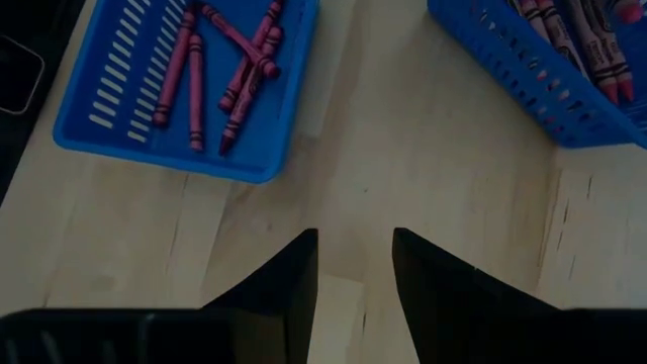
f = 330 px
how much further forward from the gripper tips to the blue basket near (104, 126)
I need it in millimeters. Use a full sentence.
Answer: Along the tool axis, the blue basket near (104, 126) sits beyond the tool tip by 83 millimeters.
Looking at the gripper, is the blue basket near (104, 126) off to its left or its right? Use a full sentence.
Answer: To grasp the blue basket near (104, 126), the jaws have to slide left.
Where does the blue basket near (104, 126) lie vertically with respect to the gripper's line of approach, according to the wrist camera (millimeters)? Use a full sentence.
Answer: To bring the jaws onto the blue basket near (104, 126) vertically in the wrist view, the gripper should travel 22 millimeters up.
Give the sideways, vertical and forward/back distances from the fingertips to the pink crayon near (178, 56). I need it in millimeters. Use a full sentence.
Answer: The hand-frame displacement from the fingertips to the pink crayon near (178, 56) is 108 millimeters left, 59 millimeters up and 133 millimeters forward.
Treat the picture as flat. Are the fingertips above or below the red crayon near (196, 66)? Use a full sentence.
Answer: The fingertips appear below the red crayon near (196, 66) in the picture.
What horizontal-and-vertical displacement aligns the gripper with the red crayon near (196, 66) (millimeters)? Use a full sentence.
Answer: The horizontal and vertical correction to target the red crayon near (196, 66) is 95 millimeters left and 52 millimeters up.
